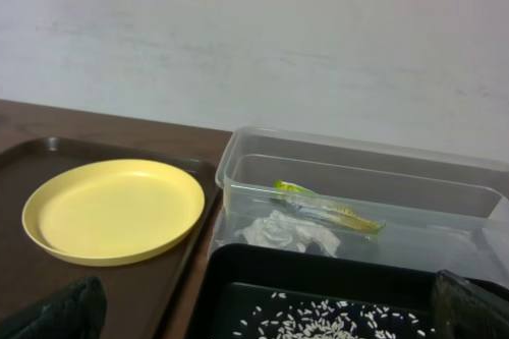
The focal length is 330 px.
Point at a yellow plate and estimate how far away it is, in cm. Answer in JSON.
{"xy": [115, 210], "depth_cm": 37.8}
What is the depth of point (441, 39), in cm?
49.9
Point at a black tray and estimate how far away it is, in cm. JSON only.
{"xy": [250, 271], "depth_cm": 30.5}
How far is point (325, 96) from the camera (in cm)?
56.1
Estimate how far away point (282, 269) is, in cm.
29.9
